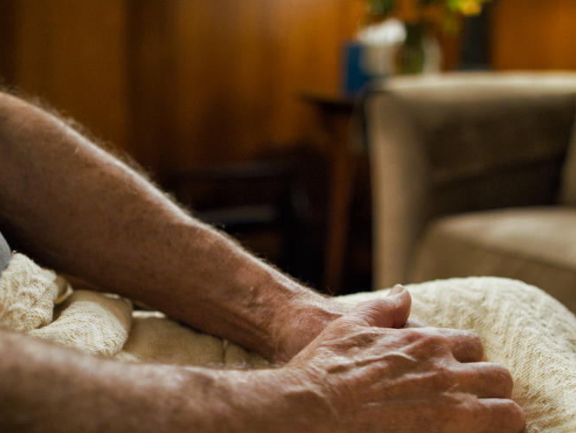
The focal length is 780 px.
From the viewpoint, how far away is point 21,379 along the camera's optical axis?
1.38ft

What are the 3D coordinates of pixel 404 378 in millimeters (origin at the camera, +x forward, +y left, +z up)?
(578, -86, -120)

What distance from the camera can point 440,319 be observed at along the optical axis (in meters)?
0.73

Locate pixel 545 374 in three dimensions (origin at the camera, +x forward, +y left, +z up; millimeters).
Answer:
(622, -204, -125)

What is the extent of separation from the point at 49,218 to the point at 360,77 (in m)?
2.02

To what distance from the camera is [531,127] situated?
191cm

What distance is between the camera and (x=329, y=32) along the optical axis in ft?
10.5

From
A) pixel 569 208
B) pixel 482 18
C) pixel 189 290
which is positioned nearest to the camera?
pixel 189 290

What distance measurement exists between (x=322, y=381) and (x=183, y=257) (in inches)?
10.8

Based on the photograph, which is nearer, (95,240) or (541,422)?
(541,422)

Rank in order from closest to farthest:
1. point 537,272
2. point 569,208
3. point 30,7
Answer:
point 537,272
point 569,208
point 30,7

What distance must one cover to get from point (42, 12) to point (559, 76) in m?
1.61

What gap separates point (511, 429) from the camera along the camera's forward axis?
578mm

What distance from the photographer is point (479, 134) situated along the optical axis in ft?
6.06

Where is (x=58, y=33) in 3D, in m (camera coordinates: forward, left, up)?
(2.60, 0.76, 0.61)

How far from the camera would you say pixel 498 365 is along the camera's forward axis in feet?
2.02

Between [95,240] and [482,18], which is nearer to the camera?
[95,240]

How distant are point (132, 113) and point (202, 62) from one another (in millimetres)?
328

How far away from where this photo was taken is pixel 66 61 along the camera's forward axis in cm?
263

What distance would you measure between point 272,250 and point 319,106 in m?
0.75

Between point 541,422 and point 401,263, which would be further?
point 401,263

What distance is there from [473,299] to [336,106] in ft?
5.81

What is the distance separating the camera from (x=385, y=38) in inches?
103
